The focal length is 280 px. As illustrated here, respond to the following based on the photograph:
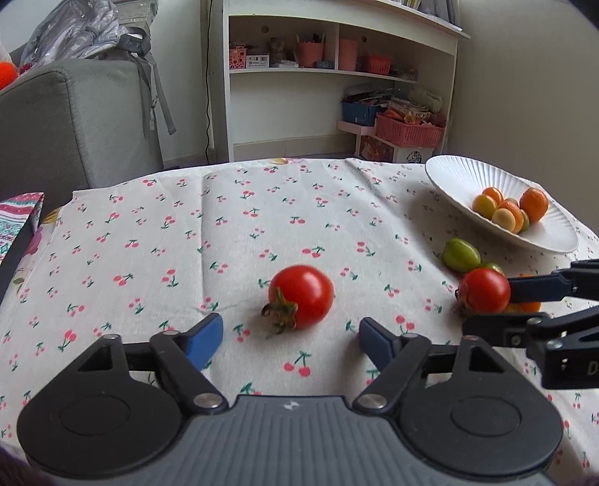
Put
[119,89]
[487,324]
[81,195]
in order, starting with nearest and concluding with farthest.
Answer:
1. [487,324]
2. [81,195]
3. [119,89]

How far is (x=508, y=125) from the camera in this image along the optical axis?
0.807 metres

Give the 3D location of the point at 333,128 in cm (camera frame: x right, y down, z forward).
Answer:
(21.8, -65.4, 131.9)

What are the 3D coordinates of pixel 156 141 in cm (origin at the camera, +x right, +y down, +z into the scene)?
(-47.8, -40.6, 85.2)

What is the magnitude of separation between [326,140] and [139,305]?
1.346m

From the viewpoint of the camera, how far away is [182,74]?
0.869m

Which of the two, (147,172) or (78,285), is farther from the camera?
(147,172)

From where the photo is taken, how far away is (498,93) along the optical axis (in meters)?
0.783

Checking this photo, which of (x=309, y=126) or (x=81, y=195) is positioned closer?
(x=81, y=195)

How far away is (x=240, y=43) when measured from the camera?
78.3cm

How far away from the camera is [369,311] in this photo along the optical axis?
17.3cm

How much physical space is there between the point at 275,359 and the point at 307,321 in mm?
28

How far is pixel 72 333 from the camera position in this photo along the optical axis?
143 mm

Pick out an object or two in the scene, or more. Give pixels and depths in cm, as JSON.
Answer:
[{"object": "green stem", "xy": [285, 309], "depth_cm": 14.6}]

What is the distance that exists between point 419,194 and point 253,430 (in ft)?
1.042

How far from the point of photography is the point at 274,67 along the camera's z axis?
35.52 inches

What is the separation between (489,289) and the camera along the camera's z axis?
144mm

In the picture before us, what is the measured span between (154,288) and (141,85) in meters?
0.672
